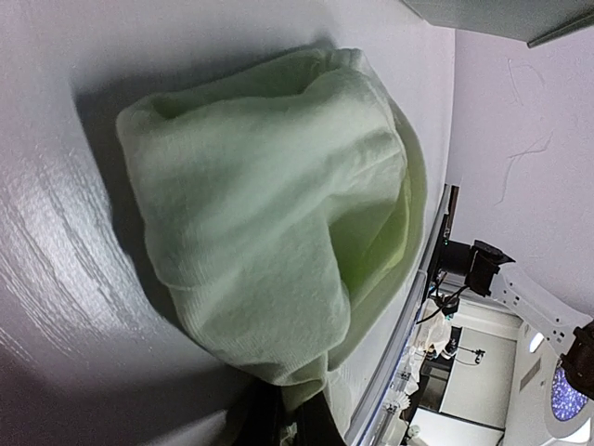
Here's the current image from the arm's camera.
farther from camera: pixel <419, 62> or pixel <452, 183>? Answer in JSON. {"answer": "pixel <452, 183>"}
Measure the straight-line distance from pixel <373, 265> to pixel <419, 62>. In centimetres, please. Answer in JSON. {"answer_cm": 19.0}
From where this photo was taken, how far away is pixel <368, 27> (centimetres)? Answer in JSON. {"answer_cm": 10.9}
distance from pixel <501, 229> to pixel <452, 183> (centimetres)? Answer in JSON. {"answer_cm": 17.1}
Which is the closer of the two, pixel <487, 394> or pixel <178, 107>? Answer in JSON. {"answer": "pixel <178, 107>"}
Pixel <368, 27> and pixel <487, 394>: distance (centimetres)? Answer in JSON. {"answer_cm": 581.4}
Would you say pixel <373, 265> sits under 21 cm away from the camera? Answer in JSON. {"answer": true}
